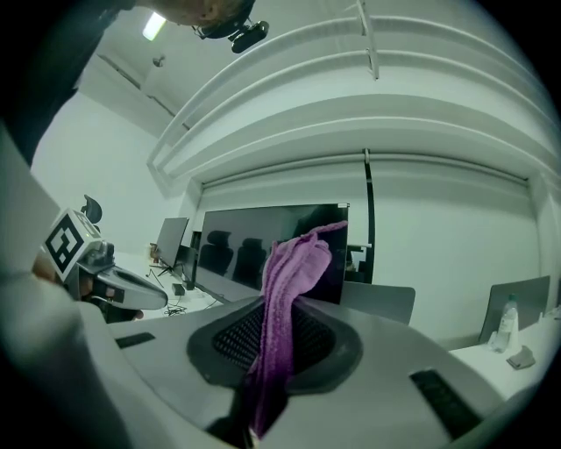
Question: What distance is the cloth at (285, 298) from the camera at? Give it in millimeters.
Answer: 89 millimeters, roughly.

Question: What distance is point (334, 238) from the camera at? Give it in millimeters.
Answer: 307 millimeters, roughly.

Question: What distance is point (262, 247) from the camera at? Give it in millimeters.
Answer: 397 millimeters, roughly.

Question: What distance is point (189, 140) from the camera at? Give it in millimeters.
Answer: 1131 millimeters, roughly.

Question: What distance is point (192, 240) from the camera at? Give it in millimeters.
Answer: 1371 millimeters, roughly.

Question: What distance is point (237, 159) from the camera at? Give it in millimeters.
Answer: 1043 millimeters, roughly.

